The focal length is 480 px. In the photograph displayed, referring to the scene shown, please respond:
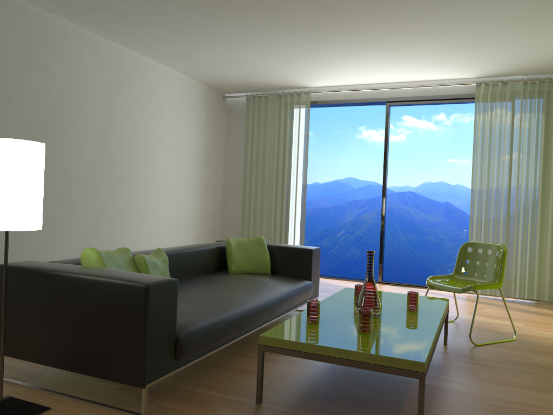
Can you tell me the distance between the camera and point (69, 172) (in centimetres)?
458

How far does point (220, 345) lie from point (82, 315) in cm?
84

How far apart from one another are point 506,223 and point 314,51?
3.03 metres

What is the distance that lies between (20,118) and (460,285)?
13.0 feet

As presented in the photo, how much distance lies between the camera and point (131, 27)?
4.57 meters

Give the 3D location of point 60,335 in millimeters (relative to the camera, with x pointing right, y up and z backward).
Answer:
(-1065, -633, -2365)

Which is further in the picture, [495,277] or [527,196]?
[527,196]

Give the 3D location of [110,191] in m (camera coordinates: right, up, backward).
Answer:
(-1.77, 0.17, -5.09)

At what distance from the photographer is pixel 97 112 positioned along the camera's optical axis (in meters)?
4.88

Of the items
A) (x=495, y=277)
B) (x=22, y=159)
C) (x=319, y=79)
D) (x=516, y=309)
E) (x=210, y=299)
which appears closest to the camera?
(x=22, y=159)

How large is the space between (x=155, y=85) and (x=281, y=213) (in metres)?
2.45

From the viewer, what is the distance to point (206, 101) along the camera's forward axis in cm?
676

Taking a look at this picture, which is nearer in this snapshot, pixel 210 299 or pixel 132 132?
pixel 210 299

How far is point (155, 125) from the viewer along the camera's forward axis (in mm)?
5747

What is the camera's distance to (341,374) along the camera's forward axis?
2.90 metres

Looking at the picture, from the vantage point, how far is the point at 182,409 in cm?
232

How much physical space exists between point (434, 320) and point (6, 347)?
2.41 m

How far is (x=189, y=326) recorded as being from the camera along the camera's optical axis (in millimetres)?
2521

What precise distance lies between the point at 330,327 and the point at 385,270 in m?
10.1

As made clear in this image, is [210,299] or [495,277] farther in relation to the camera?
[495,277]

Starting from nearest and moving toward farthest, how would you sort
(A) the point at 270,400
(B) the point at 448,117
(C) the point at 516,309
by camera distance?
(A) the point at 270,400
(C) the point at 516,309
(B) the point at 448,117

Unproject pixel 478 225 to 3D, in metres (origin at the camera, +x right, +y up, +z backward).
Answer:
(2.44, -0.22, -5.79)

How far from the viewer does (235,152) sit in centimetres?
725
